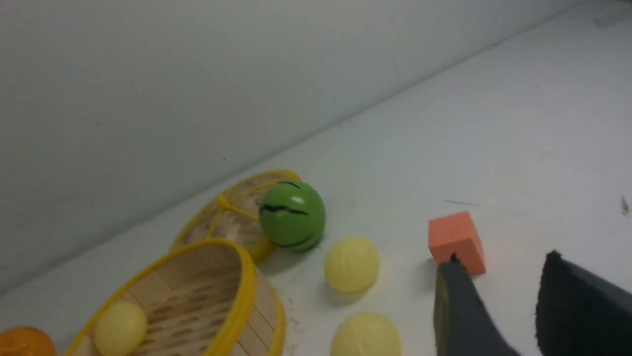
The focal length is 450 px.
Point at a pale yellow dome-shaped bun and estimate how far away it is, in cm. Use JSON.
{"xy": [367, 336], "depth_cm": 31.7}
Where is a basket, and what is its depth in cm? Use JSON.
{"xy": [203, 293], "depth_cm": 49.1}
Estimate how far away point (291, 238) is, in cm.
48.3
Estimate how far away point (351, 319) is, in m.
0.334
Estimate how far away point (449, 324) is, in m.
0.087
